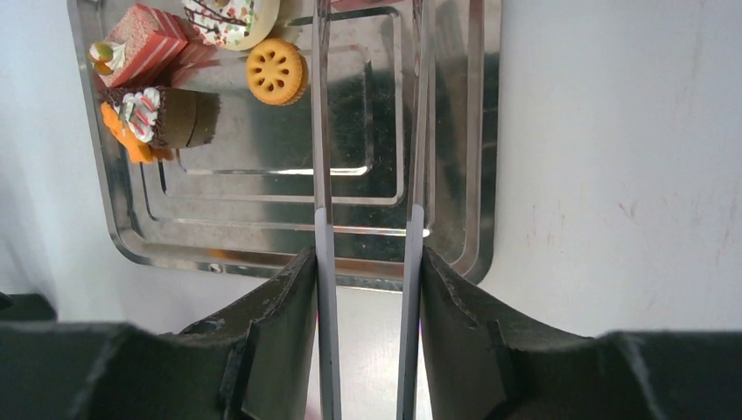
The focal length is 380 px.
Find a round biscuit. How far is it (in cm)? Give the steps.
Pixel: (276, 72)
Opposite edges: (276, 38), (276, 105)
Apparent size = 105 - 38 = 67 px
True size: about 4.7 cm
Distance = focal length * true size / apparent size = 380 * 4.7 / 67 = 26.7 cm
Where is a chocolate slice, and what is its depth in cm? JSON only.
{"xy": [171, 114], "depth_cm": 29.0}
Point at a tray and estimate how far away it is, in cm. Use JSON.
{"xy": [262, 192], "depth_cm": 30.8}
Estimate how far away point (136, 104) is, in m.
0.284
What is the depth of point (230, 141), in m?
0.308
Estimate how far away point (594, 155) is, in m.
0.229
